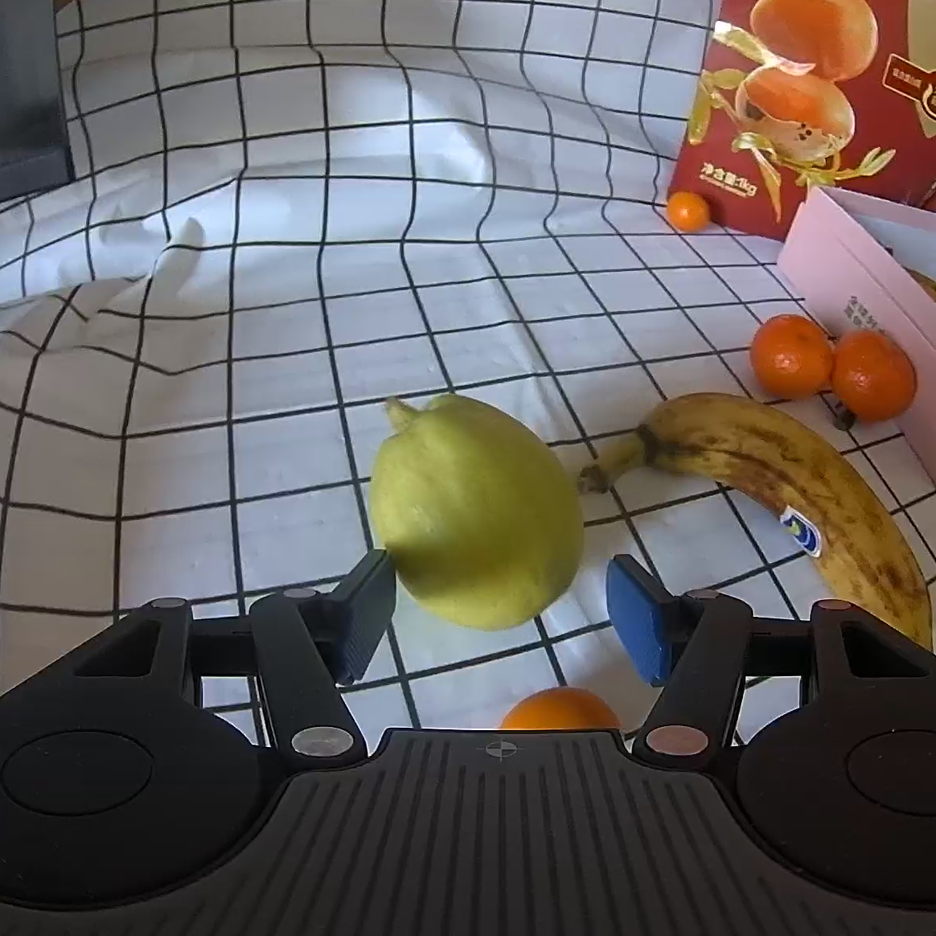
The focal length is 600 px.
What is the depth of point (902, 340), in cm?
26.7
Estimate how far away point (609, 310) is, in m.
0.308
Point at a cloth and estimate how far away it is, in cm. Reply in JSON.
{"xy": [360, 178], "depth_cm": 29.4}
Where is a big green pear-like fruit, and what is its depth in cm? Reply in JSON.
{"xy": [477, 513], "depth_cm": 13.9}
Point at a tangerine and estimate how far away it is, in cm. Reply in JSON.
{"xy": [789, 350], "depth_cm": 25.6}
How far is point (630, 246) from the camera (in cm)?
35.8
